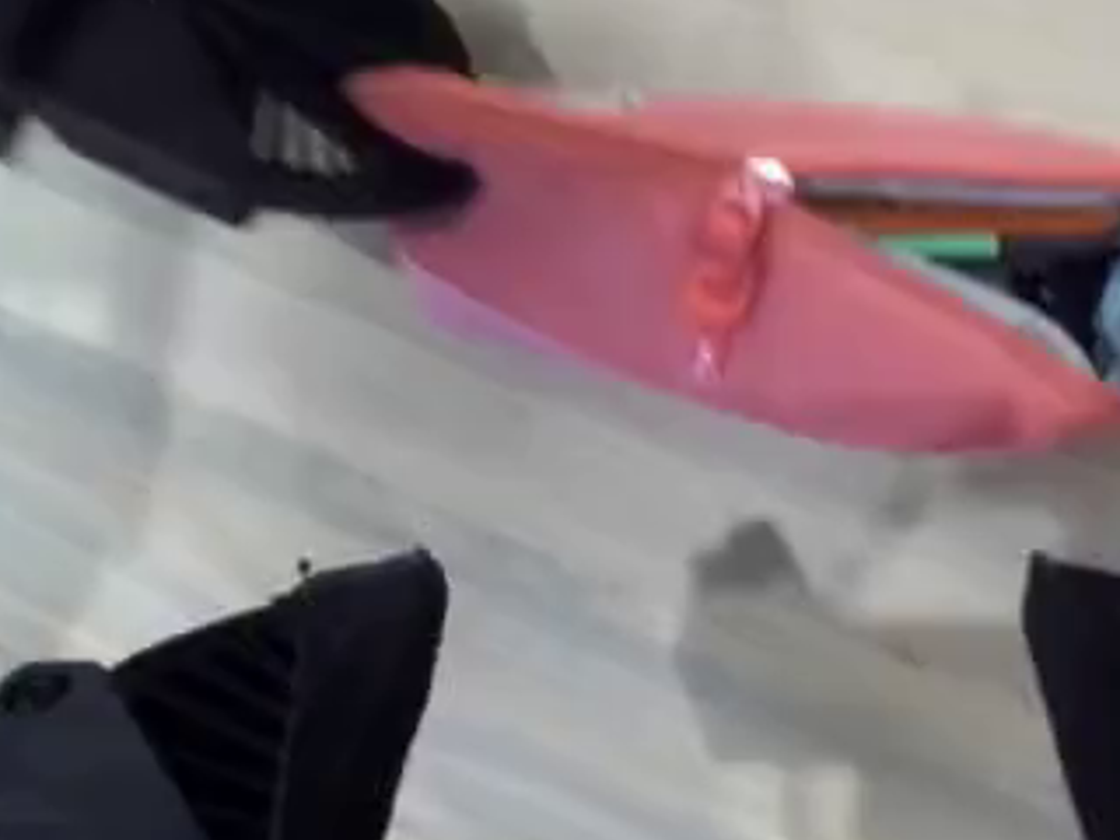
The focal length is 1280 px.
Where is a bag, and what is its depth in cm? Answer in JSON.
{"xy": [887, 278], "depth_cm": 29.8}
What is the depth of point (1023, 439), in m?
0.308
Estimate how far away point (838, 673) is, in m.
0.389
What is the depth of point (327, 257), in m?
0.426
